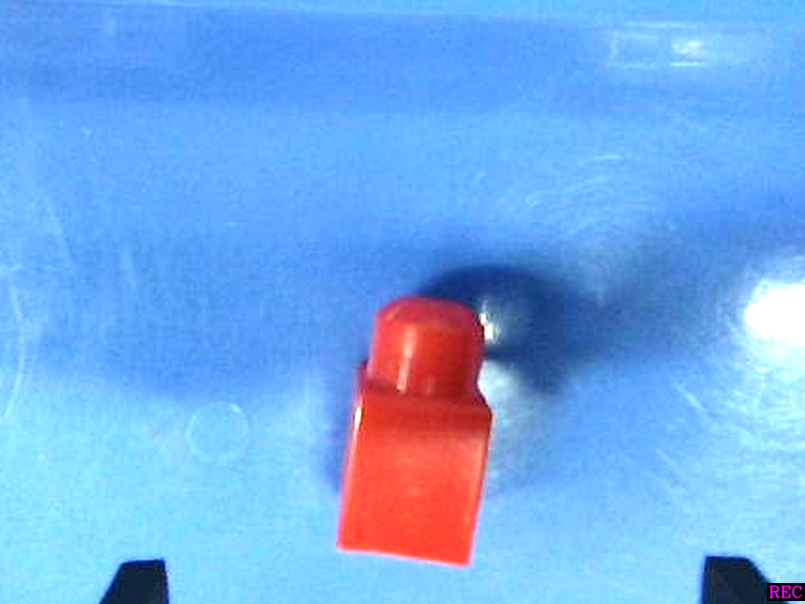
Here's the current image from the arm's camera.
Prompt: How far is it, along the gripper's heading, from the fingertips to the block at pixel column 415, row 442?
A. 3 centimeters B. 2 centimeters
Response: A

